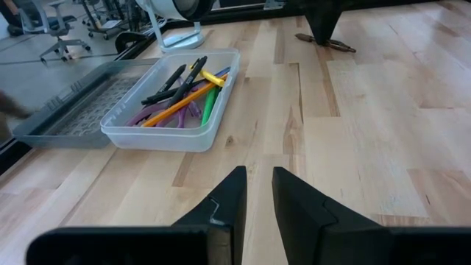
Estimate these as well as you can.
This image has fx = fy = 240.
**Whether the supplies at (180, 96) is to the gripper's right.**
No

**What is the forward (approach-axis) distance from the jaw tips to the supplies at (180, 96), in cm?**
21.8

